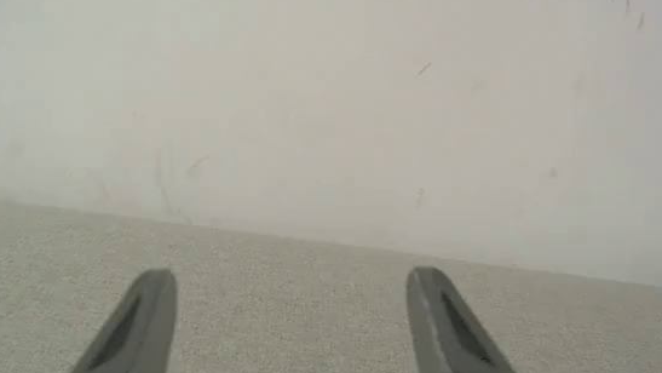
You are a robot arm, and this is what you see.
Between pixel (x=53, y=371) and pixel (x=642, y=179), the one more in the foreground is pixel (x=53, y=371).
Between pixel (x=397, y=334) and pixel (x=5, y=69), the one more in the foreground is pixel (x=397, y=334).
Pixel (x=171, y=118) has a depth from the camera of 58.2 cm.
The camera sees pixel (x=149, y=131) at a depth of 58.8 cm.
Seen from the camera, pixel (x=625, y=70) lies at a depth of 56.6 cm.
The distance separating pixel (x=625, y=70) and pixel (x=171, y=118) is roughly 43.5 cm.
